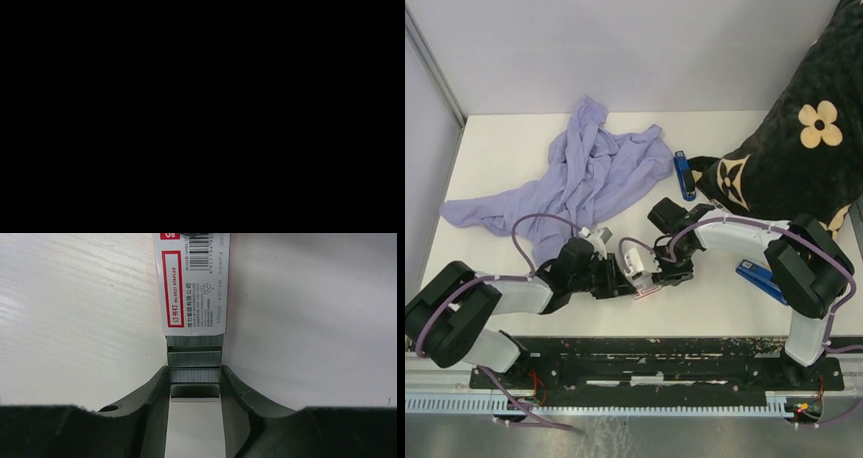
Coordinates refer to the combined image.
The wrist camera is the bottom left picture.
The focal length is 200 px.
forward reach from the fingertips to the small red-and-white cardboard box at (194, 285) (cm) = 1.4
fingertips → the silver-grey metal staples at (194, 356) (cm) = 1.8
